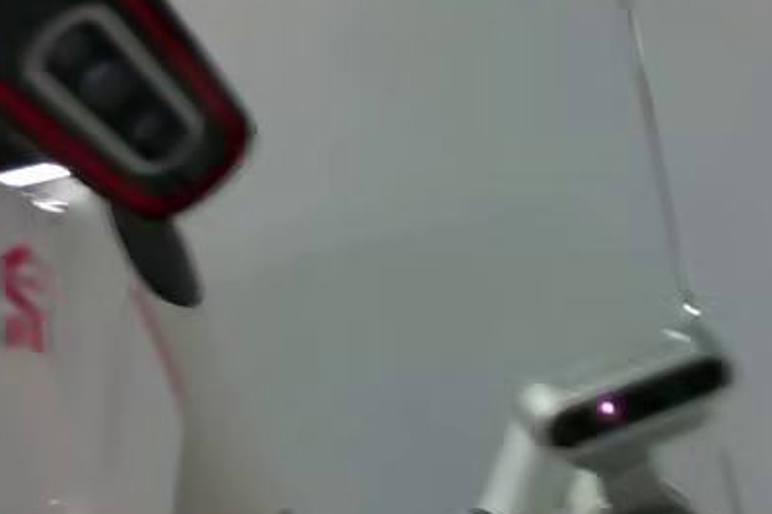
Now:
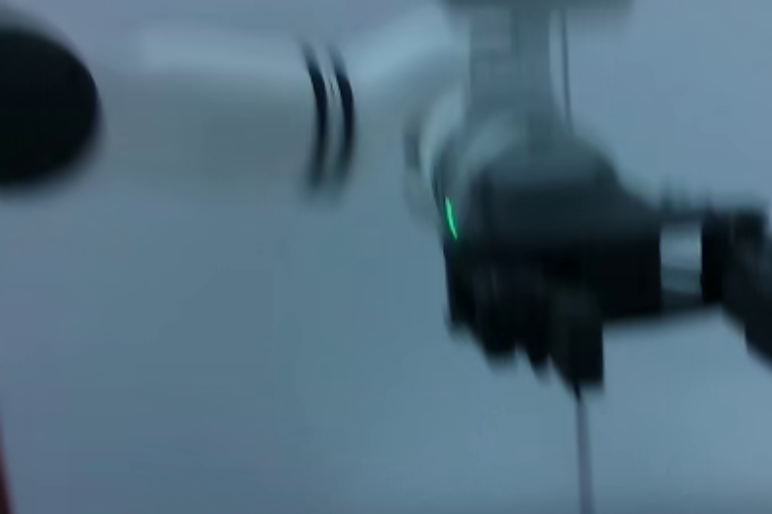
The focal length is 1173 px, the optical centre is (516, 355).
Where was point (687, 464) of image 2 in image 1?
out of view
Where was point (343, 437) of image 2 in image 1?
out of view
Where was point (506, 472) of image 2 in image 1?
out of view
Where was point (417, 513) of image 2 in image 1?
out of view
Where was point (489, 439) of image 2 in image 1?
out of view
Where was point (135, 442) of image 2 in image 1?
out of view
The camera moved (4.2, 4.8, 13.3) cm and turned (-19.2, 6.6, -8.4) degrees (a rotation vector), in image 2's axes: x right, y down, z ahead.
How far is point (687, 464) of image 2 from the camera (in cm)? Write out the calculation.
Same point in image 1: out of view, so can't triangulate
Estimated depth ≈ 81.6 cm
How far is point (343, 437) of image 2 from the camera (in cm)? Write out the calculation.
Same point in image 1: out of view, so can't triangulate
Estimated depth ≈ 80.7 cm
